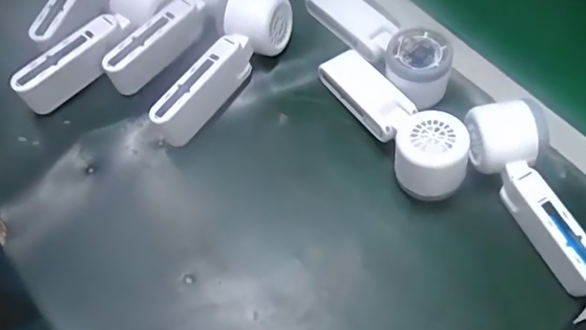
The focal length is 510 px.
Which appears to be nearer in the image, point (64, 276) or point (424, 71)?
point (64, 276)

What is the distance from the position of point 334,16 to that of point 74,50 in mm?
233

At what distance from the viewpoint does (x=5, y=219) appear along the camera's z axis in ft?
1.368

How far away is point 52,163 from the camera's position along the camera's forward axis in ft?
1.462

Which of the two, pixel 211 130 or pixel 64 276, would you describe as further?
pixel 211 130

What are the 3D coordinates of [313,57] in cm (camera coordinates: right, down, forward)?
(2.0, -10.3, 48.5)

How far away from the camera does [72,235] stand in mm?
408

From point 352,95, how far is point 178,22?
0.171 metres

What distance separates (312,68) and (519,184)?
21.4 cm

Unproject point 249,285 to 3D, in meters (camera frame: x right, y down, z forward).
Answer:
(-0.033, 0.091, 0.397)

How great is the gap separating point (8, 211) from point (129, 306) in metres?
0.128

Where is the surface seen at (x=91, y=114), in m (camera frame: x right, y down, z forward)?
(-0.177, -0.045, 0.467)

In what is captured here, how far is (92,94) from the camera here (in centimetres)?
47.1

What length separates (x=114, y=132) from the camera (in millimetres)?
451

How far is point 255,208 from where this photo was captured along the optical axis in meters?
0.425

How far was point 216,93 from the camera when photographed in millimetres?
447

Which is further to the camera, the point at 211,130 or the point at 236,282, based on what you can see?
the point at 211,130

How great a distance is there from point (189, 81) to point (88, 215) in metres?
0.131

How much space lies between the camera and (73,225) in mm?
414

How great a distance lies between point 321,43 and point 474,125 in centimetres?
16.9

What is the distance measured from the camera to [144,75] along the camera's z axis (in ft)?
1.539
